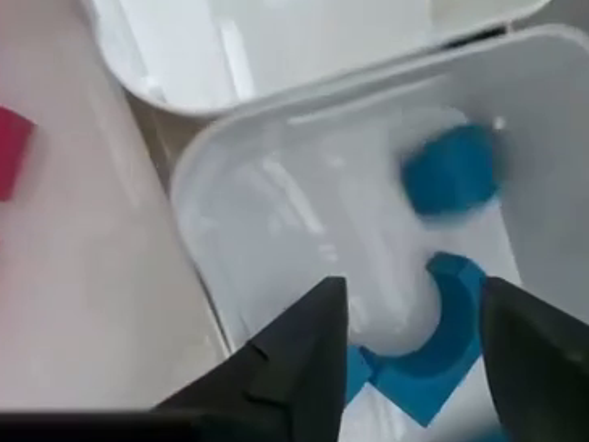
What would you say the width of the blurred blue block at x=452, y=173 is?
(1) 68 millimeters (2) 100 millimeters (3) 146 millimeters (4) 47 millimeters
4
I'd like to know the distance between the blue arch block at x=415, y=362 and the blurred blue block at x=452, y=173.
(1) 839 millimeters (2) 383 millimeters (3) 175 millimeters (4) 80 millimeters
4
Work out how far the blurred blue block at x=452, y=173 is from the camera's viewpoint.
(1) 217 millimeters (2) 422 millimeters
1
